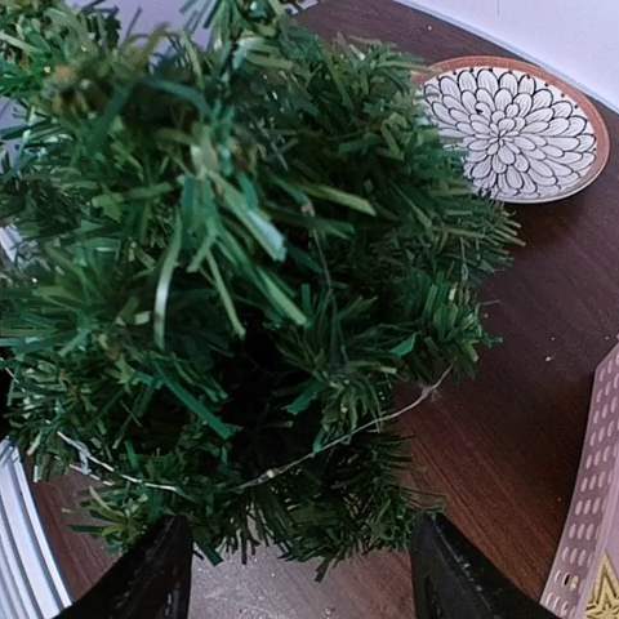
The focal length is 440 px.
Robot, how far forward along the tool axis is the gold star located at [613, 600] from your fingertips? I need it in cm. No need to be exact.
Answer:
3 centimeters
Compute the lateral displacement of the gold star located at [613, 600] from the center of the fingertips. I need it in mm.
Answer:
Right by 204 millimeters
